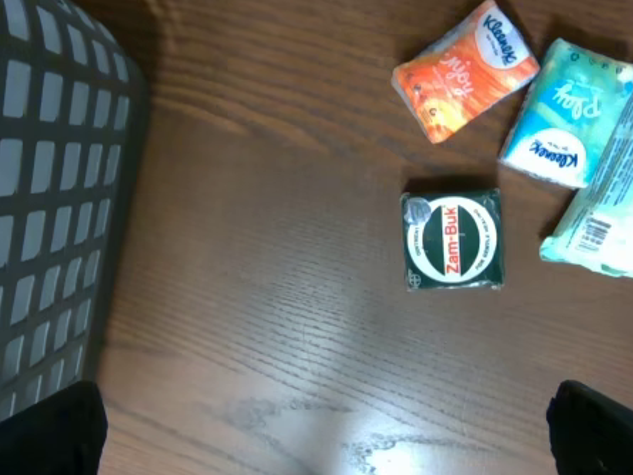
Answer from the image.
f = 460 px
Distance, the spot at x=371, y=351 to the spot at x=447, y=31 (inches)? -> ~8.9 inches
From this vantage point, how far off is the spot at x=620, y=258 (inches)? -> 10.6 inches.
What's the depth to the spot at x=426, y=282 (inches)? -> That's 11.8 inches.
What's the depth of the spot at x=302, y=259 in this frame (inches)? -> Its depth is about 13.4 inches.
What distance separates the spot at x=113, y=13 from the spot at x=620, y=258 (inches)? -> About 15.0 inches, straight-line.
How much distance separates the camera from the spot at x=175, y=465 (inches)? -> Roughly 15.1 inches from the viewpoint.
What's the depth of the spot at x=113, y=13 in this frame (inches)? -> About 13.4 inches.
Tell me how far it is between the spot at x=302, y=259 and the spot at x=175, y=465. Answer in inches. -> About 8.3 inches apart.
